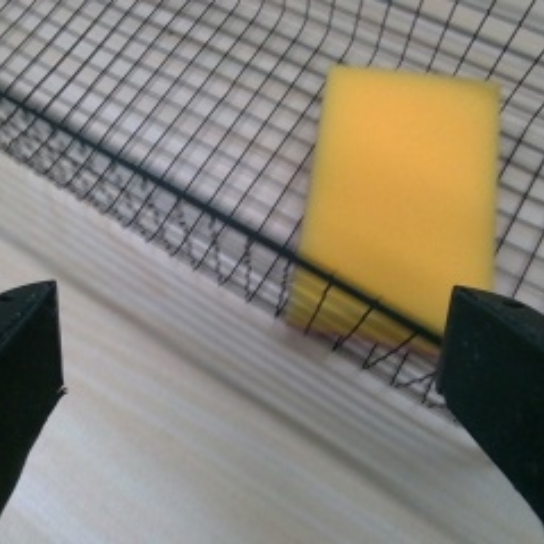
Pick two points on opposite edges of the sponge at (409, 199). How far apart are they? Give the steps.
Actual size ≈ 6.9 cm
Endpoints: (309, 187), (495, 211)
Apparent size = √((495 − 309)² + (211 − 187)²) = 188 px
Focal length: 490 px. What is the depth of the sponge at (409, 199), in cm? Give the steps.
Depth = focal length × actual size ÷ apparent size = 490 × 6.9 ÷ 188 = 18.0 cm
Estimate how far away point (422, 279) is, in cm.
17.6
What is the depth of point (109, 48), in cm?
26.5
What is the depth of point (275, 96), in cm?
24.4
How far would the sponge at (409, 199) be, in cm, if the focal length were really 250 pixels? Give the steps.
Depth = focal length × actual size ÷ apparent size = 250 × 6.9 ÷ 188 = 9.2 cm
